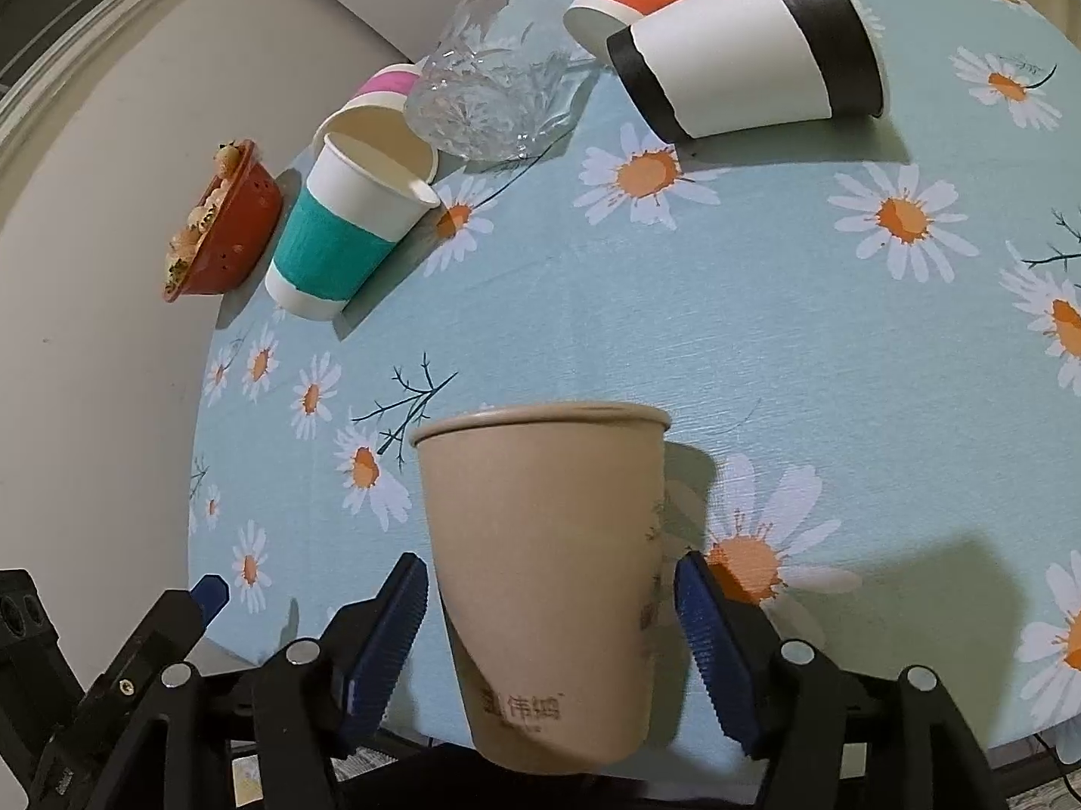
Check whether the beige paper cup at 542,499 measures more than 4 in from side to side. No
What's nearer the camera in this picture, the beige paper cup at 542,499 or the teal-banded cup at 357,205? I'd say the beige paper cup.
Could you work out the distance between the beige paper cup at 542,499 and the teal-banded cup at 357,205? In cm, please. It comes to 17.8 cm.
